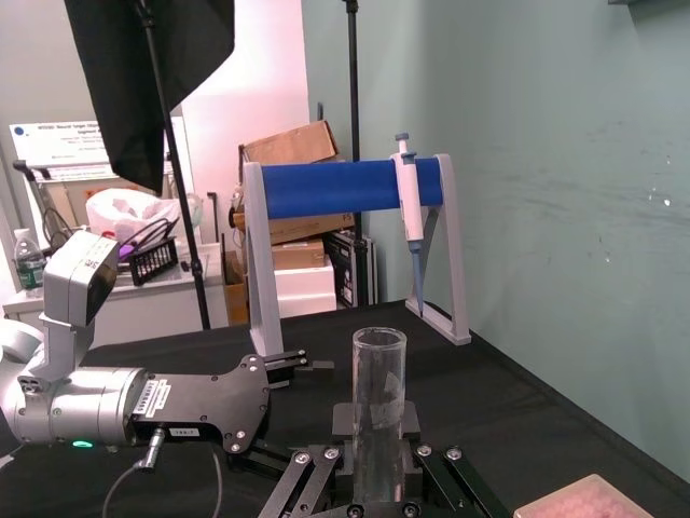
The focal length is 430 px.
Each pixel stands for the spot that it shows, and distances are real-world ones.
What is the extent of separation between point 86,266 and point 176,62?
101.7cm

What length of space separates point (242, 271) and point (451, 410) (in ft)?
6.53

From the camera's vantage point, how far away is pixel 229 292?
2172mm

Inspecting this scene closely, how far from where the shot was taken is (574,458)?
1.341 feet

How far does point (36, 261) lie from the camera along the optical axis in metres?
1.14

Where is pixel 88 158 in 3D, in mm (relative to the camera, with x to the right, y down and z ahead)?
(-1481, -613, 2394)

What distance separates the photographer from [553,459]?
40.8 centimetres

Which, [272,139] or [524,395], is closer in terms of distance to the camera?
[524,395]

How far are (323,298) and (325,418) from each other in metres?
1.28

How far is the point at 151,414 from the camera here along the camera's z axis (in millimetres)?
311

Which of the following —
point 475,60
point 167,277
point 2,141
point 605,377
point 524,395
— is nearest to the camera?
point 524,395

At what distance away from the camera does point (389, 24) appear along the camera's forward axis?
1397mm

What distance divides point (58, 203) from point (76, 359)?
1548mm

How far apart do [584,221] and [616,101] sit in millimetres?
207

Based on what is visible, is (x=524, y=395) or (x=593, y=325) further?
(x=593, y=325)

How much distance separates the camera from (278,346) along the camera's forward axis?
54.1cm

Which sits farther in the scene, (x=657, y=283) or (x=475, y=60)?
(x=475, y=60)

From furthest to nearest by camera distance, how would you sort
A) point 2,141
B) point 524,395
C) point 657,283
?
point 2,141 > point 657,283 > point 524,395

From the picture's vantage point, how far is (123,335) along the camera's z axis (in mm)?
1159

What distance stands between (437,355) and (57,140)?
258.5 cm

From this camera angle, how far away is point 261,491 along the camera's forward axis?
15.12 inches

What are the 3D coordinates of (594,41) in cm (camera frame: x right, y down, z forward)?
(41.2, -37.7, 70.7)

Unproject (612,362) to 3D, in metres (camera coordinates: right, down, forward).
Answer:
(0.477, 0.174, 0.762)
